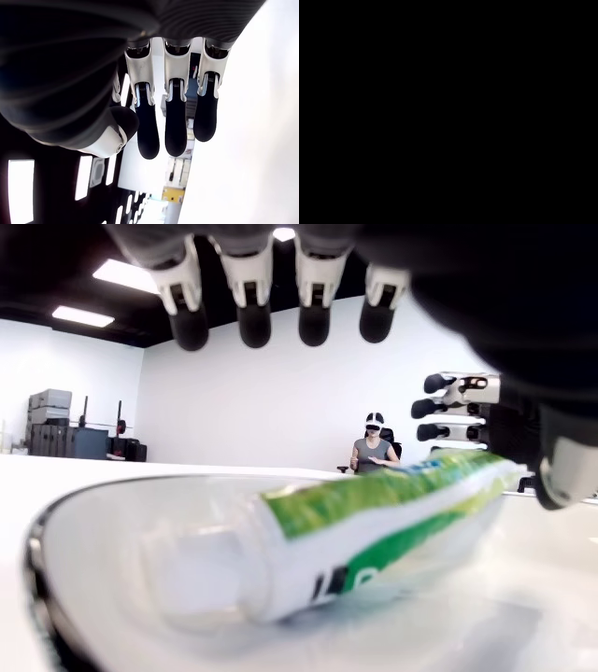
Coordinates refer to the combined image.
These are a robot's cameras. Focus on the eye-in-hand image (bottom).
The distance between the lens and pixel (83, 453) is 3840 mm.
